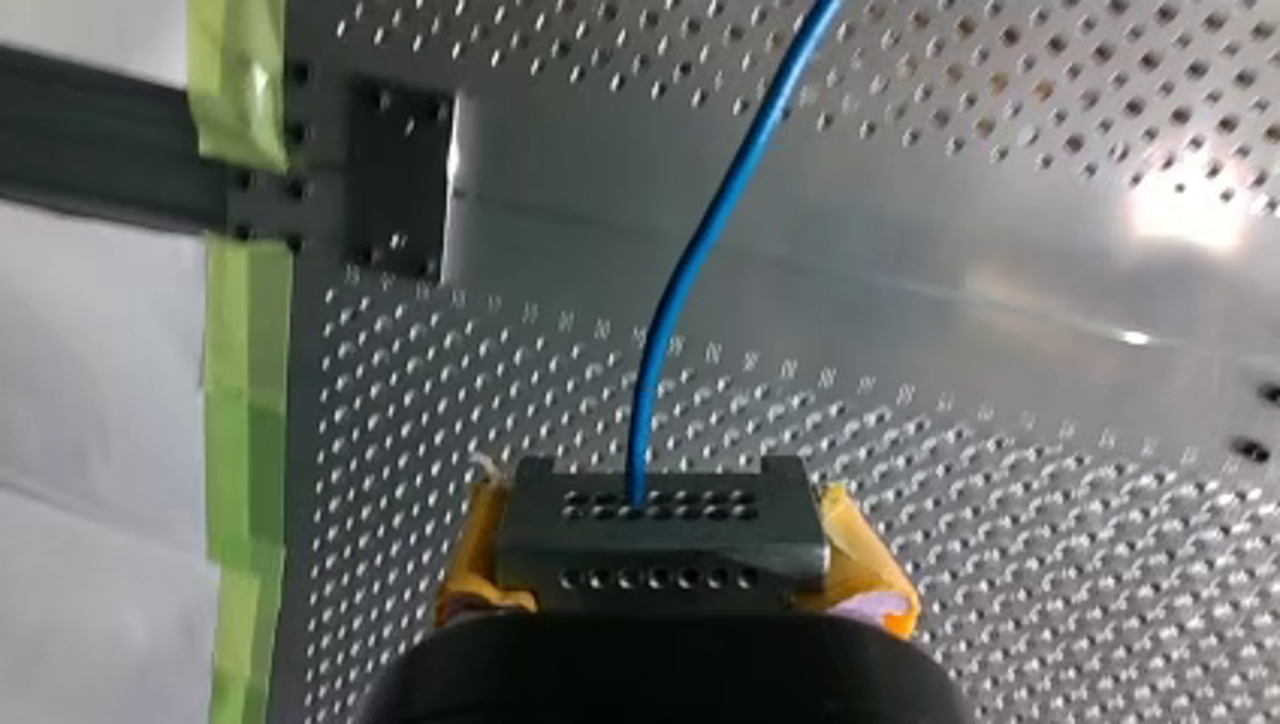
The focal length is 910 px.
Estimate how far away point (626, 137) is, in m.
0.444
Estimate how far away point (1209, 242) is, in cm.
41.6
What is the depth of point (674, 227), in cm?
45.5
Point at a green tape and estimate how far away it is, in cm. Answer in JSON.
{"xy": [252, 266], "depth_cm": 50.1}
